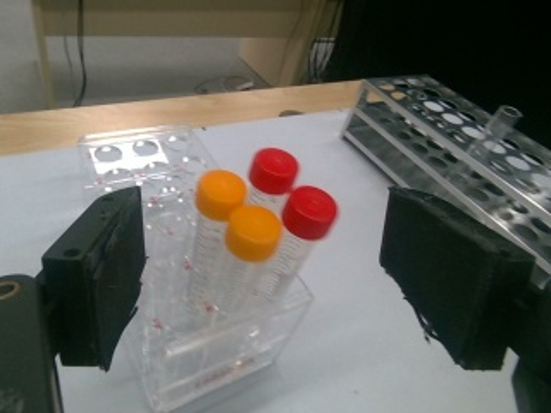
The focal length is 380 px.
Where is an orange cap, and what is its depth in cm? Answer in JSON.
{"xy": [253, 226], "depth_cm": 13.9}
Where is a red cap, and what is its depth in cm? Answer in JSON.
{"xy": [310, 209], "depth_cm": 14.3}
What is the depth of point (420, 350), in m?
0.252
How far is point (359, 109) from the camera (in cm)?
40.4
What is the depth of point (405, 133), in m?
0.375
